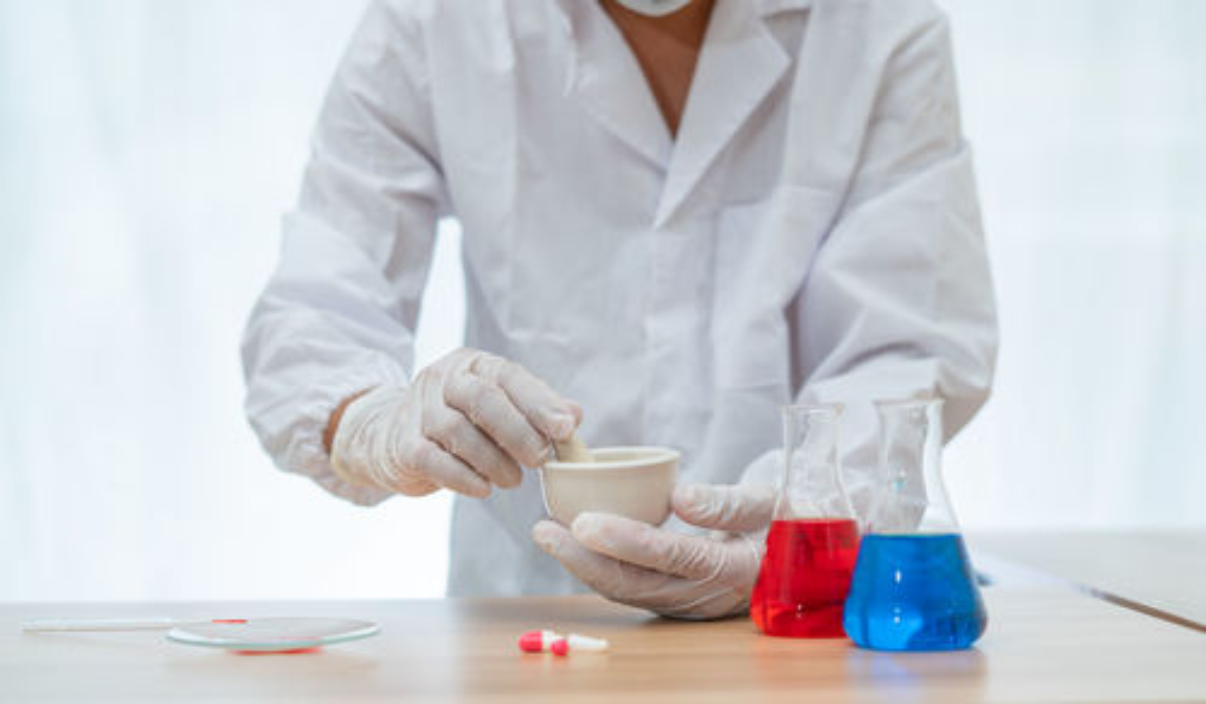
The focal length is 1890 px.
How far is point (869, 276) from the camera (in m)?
1.537
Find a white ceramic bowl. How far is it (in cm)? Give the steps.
Pixel: (613, 485)
Edge pixels: (543, 490), (674, 478)
Apparent span = sqrt((674 - 543)^2 + (490 - 478)^2) = 132 px
Real span ≈ 8.1 cm
Depth = focal length * real span / apparent span = 1890 * 8.1 / 132 = 116.0 cm
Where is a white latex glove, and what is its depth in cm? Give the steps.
Pixel: (452, 427)
Edge pixels: (331, 452), (577, 406)
Apparent span = sqrt((577 - 331)^2 + (452 - 406)^2) = 250 px
Real span ≈ 16.9 cm
Depth = focal length * real span / apparent span = 1890 * 16.9 / 250 = 127.8 cm
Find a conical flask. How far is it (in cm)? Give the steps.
Pixel: (912, 546)
Edge pixels: (908, 401), (915, 649)
Apparent span = sqrt((915 - 908)^2 + (649 - 401)^2) = 248 px
Real span ≈ 14.0 cm
Depth = focal length * real span / apparent span = 1890 * 14.0 / 248 = 106.7 cm
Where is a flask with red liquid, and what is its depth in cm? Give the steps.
Pixel: (806, 534)
Edge pixels: (799, 637), (818, 406)
Apparent span = sqrt((818 - 799)^2 + (637 - 406)^2) = 232 px
Real span ≈ 13.7 cm
Depth = focal length * real span / apparent span = 1890 * 13.7 / 232 = 111.6 cm
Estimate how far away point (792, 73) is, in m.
1.586
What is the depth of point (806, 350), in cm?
163.0
